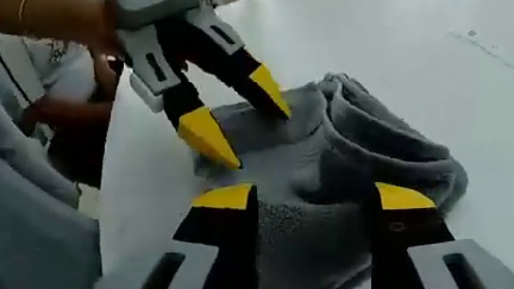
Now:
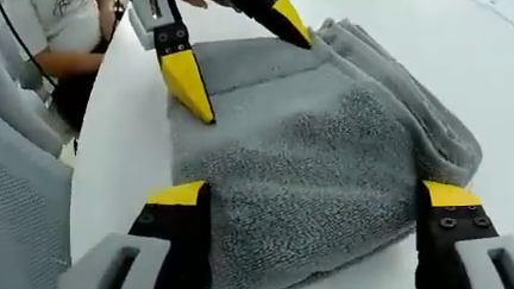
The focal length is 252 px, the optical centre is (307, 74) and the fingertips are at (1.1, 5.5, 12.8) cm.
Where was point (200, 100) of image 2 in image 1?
[223, 149]
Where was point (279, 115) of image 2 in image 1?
[292, 164]
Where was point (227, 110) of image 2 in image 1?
[250, 157]
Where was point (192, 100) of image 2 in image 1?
[214, 150]
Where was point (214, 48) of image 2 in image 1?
[222, 110]
